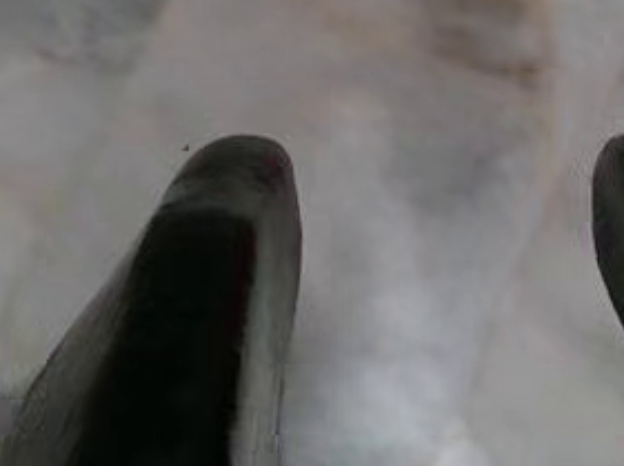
<question>Give the depth of the spot at column 49, row 49 relative to the camera. Round it.</question>
<answer>0.67 m</answer>
<question>What is the distance between the camera and the spot at column 414, row 36? Round it.</question>
<answer>0.67 m</answer>
<question>i need the depth for the spot at column 403, row 220
Round it.</question>
<answer>0.67 m</answer>
<question>how far away is the spot at column 354, row 209 from the camera in this shot
Round it.</question>
<answer>0.67 m</answer>
<question>How far from the spot at column 403, row 220 is the spot at column 49, row 49? Round it.</question>
<answer>0.29 m</answer>
<question>Can you estimate how far the spot at column 101, row 76 is from the spot at column 354, row 209? Round it.</question>
<answer>0.21 m</answer>
<question>Measure how far the spot at column 525, row 269 and the spot at column 305, row 393 are from each other. Round it.</question>
<answer>0.18 m</answer>
<question>Compute the depth of the spot at column 305, row 393 in camera coordinates. Round it.</question>
<answer>0.68 m</answer>
